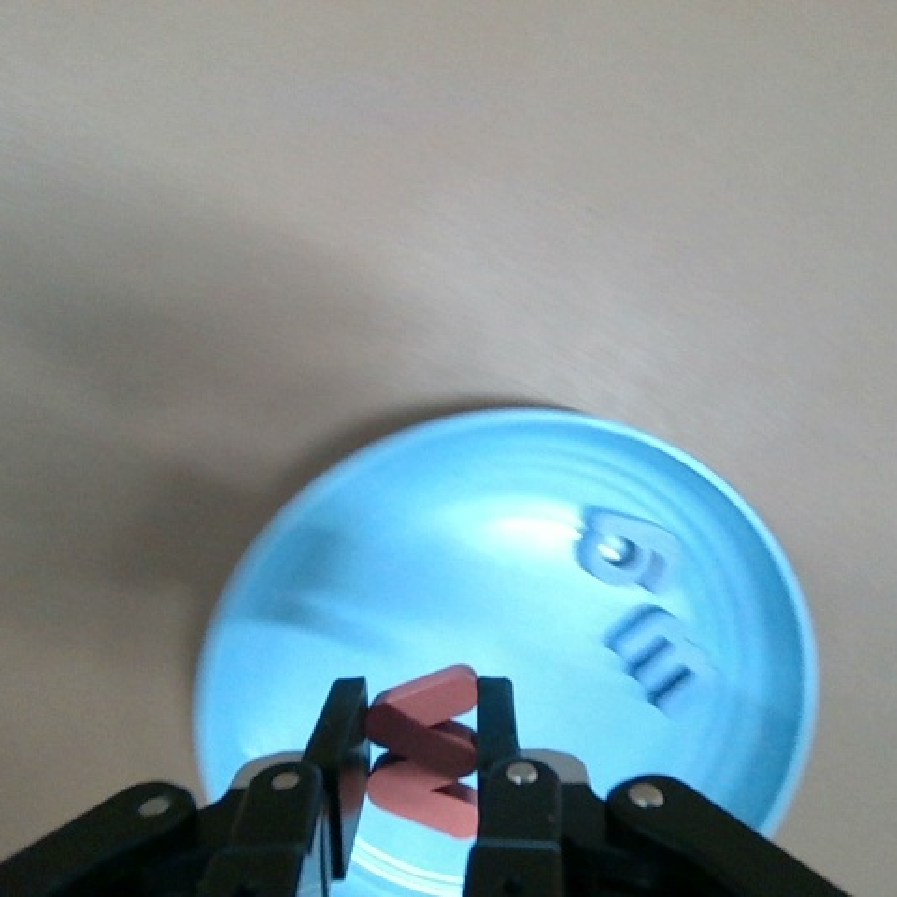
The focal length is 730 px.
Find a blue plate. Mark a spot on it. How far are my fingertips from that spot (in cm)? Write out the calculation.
Where the fingertips would meet: pixel (421, 714), depth ≈ 16.4 cm
Blue plate: pixel (554, 552), depth ≈ 24.3 cm
Ahead = object depth - fingertip depth = 24.3 - 16.4 = 7.9 cm
Right of the fingertips ≈ 3.9 cm
Down from the fingertips ≈ -2.6 cm
Total distance = √(ahead² + right² + down²) = √(7.9² + 3.9² + (-2.6)²) = 9.2 cm
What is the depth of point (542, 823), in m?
0.10
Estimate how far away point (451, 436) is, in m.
0.21
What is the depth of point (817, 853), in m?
0.28
